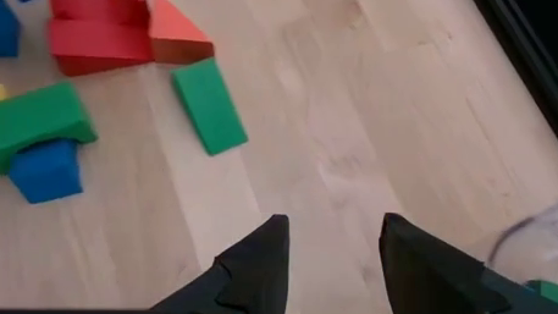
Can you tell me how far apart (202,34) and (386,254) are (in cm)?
21.7

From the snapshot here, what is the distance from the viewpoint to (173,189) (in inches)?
10.17

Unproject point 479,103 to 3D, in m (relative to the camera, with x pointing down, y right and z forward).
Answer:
(-0.044, 0.164, 0.314)

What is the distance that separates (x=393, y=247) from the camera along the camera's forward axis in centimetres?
9.2

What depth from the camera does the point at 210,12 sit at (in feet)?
1.026

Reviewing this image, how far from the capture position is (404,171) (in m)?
0.283

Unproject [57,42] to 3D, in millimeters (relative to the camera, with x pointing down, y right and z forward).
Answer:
(-73, -140, 260)

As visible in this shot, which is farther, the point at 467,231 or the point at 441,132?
the point at 441,132

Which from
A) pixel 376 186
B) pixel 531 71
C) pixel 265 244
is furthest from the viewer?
pixel 531 71

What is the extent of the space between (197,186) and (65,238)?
0.267 feet

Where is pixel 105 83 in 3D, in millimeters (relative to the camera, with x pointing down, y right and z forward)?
(-50, -119, 280)

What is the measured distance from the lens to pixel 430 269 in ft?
0.240

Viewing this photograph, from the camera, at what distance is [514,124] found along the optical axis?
310mm

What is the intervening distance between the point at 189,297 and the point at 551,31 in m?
1.626

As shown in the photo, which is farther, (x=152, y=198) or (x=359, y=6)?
(x=359, y=6)

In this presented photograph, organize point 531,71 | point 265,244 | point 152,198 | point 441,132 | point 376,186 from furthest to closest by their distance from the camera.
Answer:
point 531,71, point 441,132, point 376,186, point 152,198, point 265,244

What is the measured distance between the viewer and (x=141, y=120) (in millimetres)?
273

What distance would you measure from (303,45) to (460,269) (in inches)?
10.45

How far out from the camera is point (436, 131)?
0.299 m

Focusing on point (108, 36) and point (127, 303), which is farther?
point (108, 36)

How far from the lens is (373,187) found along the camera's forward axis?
0.275m

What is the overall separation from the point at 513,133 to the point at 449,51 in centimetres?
8.6

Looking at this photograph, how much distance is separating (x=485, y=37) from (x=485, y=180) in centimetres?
13.7
